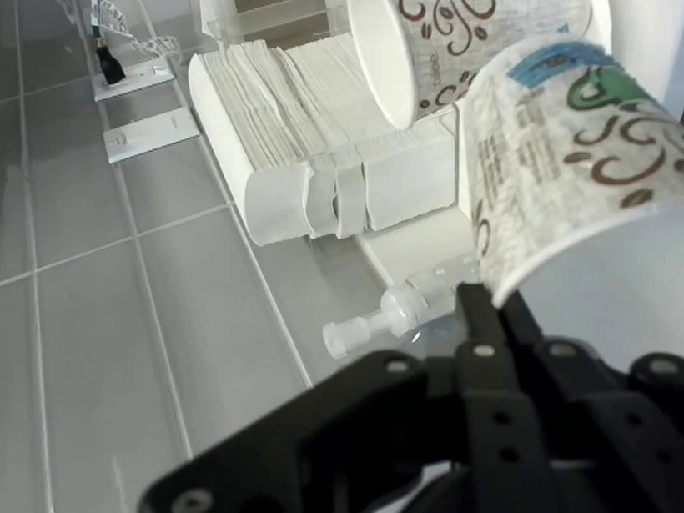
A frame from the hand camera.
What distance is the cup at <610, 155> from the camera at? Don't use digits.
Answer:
fifteen centimetres
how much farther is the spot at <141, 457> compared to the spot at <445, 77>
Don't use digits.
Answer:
fifteen centimetres
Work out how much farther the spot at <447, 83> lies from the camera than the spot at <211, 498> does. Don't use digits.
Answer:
twenty-two centimetres
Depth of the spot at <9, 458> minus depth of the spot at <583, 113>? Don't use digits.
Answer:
thirty centimetres
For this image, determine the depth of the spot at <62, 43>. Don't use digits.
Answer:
ninety-seven centimetres
